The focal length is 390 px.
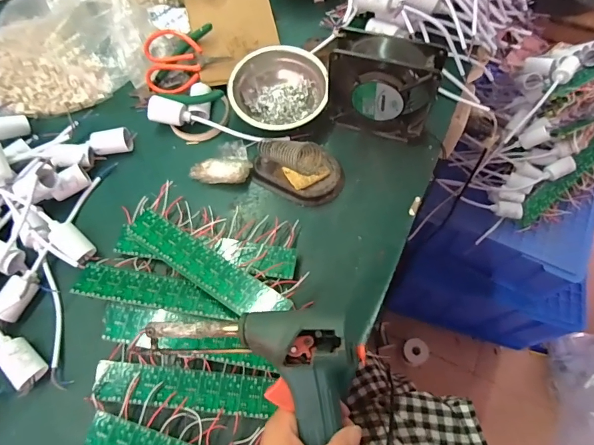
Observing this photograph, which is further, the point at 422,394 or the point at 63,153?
the point at 422,394

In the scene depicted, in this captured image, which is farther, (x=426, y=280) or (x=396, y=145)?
(x=426, y=280)

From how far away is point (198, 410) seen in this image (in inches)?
14.64

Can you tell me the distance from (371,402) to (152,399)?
27.8 cm

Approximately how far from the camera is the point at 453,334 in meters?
1.186

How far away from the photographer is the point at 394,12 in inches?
20.05

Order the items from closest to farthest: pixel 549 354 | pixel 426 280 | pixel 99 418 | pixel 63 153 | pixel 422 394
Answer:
pixel 99 418, pixel 63 153, pixel 422 394, pixel 426 280, pixel 549 354

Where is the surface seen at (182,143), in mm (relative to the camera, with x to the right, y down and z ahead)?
(-153, -105, 518)

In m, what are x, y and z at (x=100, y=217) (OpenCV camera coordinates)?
(-0.237, -0.006, 0.469)

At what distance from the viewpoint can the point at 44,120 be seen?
533 millimetres

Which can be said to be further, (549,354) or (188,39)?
(549,354)

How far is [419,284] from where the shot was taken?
3.433 ft

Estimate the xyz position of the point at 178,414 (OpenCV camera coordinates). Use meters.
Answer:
(-0.113, 0.182, 0.369)

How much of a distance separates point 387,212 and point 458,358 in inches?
35.69

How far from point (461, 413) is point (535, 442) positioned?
809 mm

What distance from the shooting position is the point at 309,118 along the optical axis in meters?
0.501

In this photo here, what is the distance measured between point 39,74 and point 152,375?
0.447 meters

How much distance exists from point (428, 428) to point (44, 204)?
1.813 ft

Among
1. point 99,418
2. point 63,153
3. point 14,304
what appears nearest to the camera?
point 99,418

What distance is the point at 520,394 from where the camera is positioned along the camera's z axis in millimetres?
1123

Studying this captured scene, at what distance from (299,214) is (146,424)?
0.266m

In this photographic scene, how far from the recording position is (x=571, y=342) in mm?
1156

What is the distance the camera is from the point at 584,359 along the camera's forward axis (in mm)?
1038
